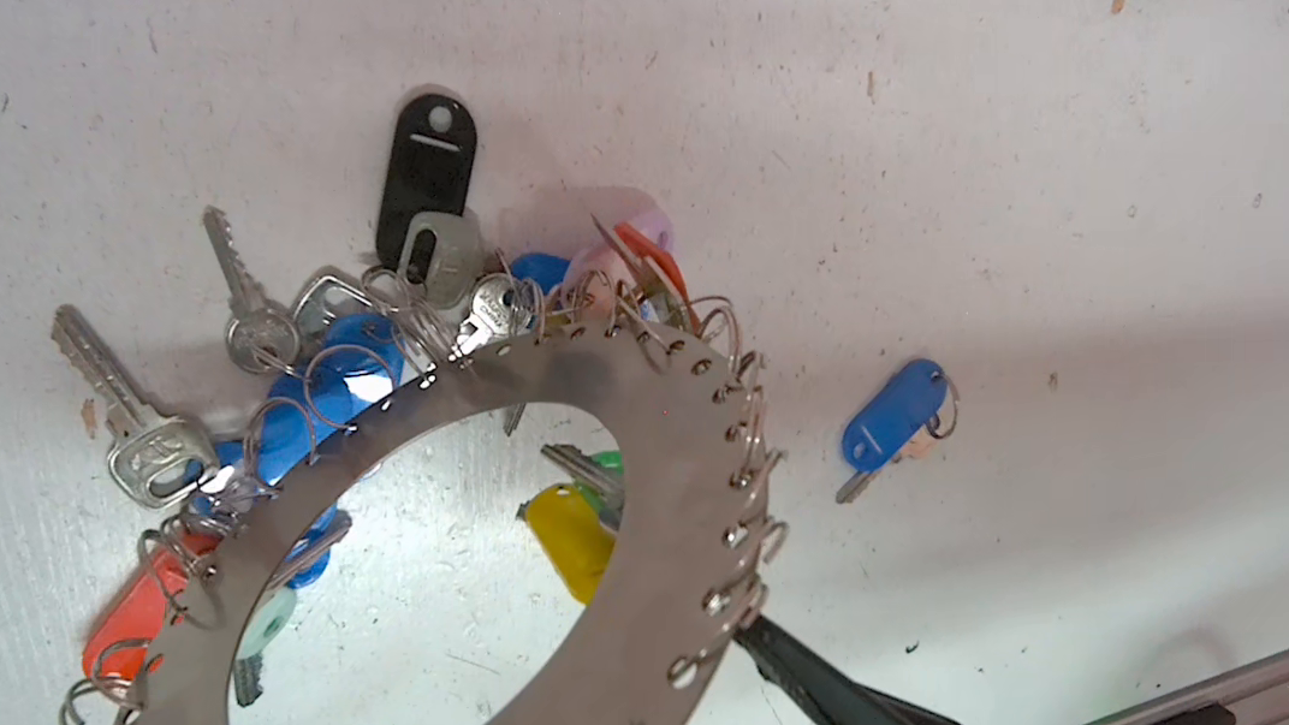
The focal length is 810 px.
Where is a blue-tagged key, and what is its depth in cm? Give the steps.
Position in the image: (897, 414)
Edge pixels: (843, 456), (950, 384)
Size in the image = √((950 - 843)² + (456 - 384)²) = 129 px
Actual size ≈ 4.8 cm
Distance = focal length · actual size / size in the image = 810 · 4.8 / 129 = 30.1 cm
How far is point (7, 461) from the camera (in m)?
0.203
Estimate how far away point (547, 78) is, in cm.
22.7
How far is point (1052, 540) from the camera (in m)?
0.367
